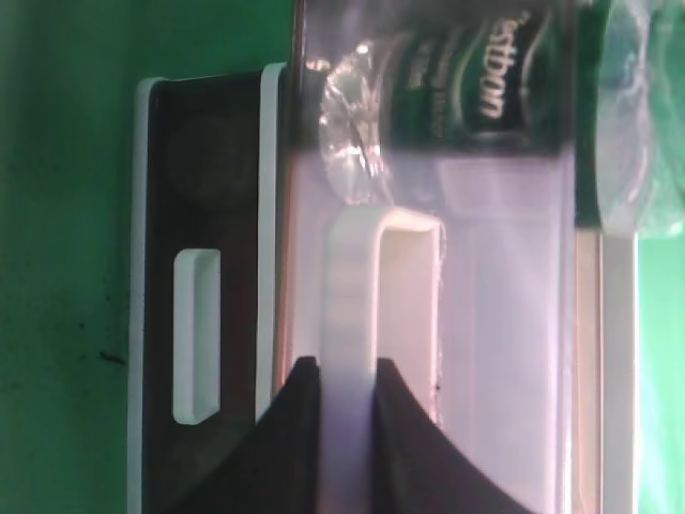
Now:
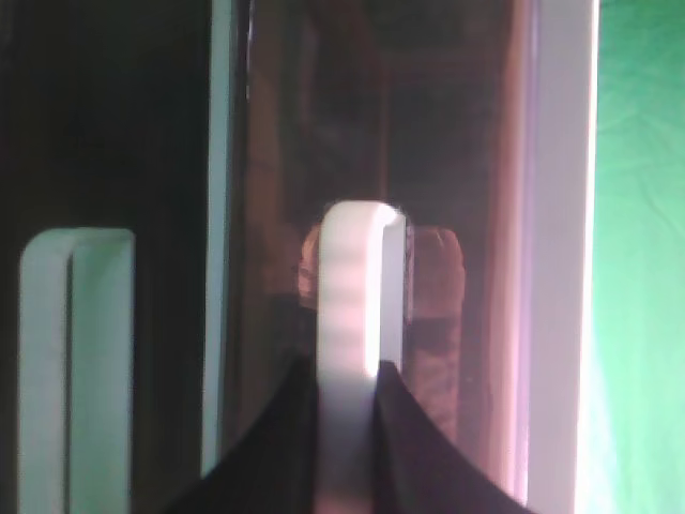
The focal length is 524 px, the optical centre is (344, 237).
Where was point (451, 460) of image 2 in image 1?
on the gripper
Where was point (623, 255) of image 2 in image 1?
[668, 275]
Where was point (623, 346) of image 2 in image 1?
[671, 343]
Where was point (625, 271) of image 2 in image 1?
[670, 287]
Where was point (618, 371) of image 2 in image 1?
[667, 362]
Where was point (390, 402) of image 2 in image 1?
on the gripper
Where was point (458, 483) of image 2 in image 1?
on the gripper
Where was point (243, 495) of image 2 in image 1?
on the gripper
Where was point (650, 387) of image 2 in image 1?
out of view
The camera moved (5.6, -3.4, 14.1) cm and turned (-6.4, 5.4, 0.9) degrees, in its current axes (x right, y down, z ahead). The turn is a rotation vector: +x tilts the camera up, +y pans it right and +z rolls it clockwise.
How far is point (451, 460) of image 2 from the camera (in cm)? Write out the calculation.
Match in image 1: it moves with the camera, so can't triangulate
Depth by eye ≈ 7.6 cm
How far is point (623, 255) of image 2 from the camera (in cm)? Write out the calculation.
Match in image 1: (668, 275)
Lens distortion: small
Corrected for the turn = (668, 275) rotated by (6.4, -5.4, -0.9) degrees = (603, 211)
Parallax in y = 211 - 255 = -44 px
Pixels from centre = 211 - 237 = -26 px
Depth = (focal length × move down - pixels from centre × move ahead) / parallax = (524 × (-3.4) - (-26) × 14.1) / (-44) = (-1781.6 - (-366.6)) / (-44) = -1415 / (-44) = 32.2 cm
